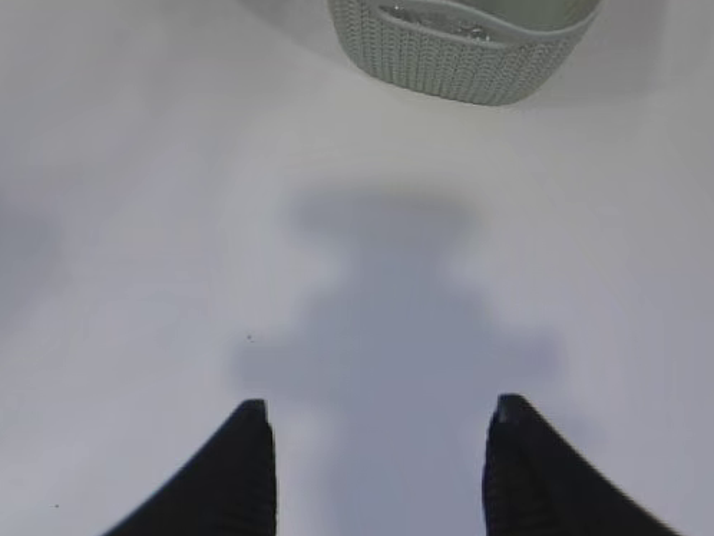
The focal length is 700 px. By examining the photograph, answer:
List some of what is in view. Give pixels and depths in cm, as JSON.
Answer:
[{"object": "basket", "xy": [459, 46], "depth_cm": 36.0}]

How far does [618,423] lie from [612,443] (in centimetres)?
1.1

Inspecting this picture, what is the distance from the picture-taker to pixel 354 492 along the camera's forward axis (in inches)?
13.84

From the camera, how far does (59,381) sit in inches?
14.58

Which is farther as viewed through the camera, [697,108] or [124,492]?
[697,108]

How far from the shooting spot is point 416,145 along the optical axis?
418 mm

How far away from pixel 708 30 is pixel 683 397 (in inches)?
9.49

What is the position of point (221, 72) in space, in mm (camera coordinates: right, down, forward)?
(-82, -119, 432)

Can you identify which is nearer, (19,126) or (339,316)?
(339,316)

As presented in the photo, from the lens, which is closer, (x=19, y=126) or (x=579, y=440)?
(x=579, y=440)

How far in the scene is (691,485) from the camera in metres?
0.354

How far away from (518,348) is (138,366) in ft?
0.659

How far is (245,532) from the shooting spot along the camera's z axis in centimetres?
9.6

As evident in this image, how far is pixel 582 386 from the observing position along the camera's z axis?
14.58 inches

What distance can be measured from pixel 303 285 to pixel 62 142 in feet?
0.539

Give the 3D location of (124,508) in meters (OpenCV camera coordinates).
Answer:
(-0.113, 0.117, 0.350)

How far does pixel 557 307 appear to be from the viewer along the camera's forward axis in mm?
385

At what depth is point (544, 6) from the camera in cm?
44.5
